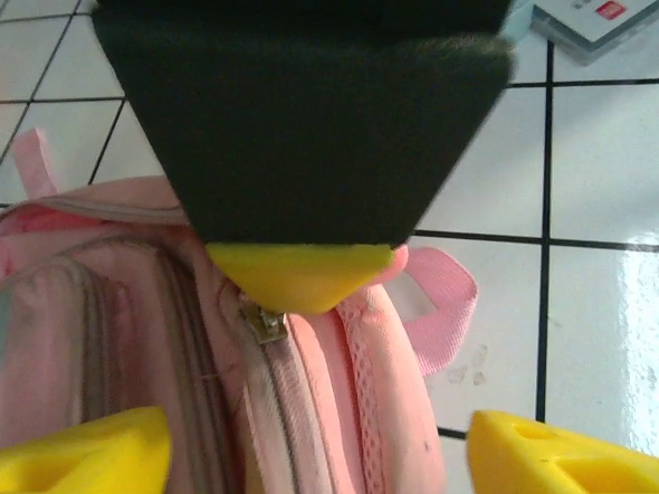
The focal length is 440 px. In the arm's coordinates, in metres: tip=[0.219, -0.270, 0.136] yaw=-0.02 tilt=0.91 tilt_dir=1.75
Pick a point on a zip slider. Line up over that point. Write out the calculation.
Zip slider: pixel (269, 329)
Where the gripper would land: (384, 450)
Gap right in the image ~ -0.011 m
Gap up in the image ~ 0.024 m
Image right, in the arm's axes = (cos(yaw), sin(yaw)) = (cos(-0.02), sin(-0.02)) = (1.000, -0.020)
Image up, in the arm's axes = (-sin(yaw), cos(yaw)) = (0.020, 1.000)
Move = gap right * image right + gap up * image up = -0.011 * (1.000, -0.020) + 0.024 * (0.020, 1.000) = (-0.011, 0.024) m
Goal = tip + move = (0.219, -0.270) + (-0.011, 0.024) = (0.208, -0.246) m
Distance to move = sqrt((-0.011)**2 + 0.024**2) = 0.026 m
Already lined up (within 0.02 m)? 0.026 >= 0.02, so no
